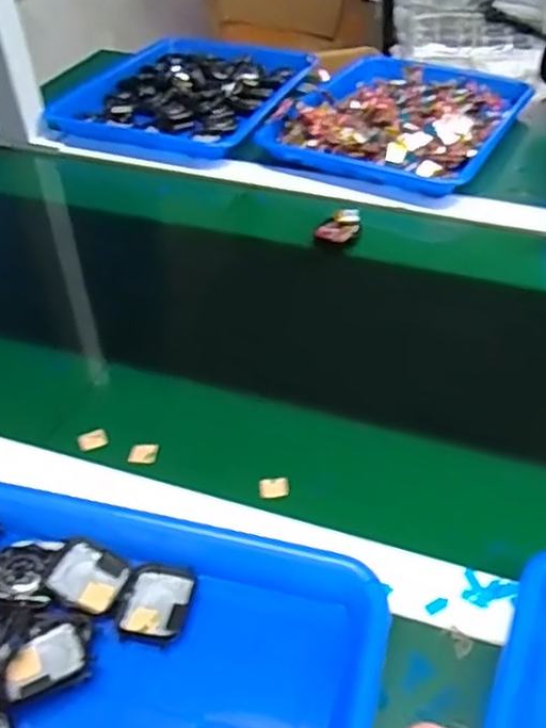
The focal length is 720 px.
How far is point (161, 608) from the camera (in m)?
0.401
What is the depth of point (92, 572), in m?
0.408
